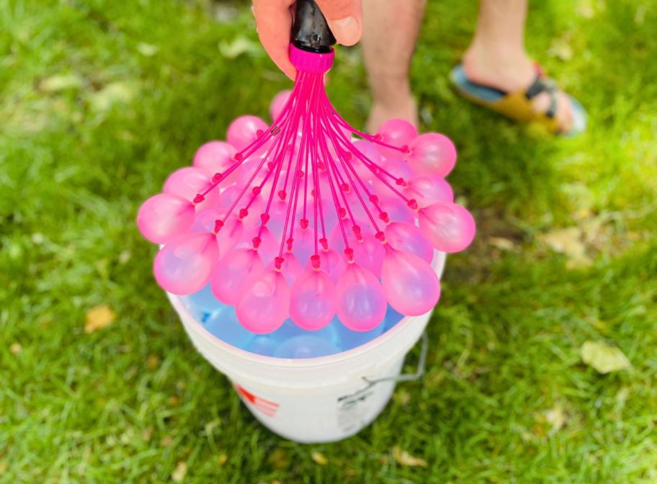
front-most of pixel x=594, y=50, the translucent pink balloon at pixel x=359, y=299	the translucent pink balloon at pixel x=359, y=299
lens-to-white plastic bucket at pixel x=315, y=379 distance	1.1m
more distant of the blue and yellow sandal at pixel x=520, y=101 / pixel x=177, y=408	the blue and yellow sandal at pixel x=520, y=101
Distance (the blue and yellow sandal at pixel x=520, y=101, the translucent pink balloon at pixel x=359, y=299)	0.8m
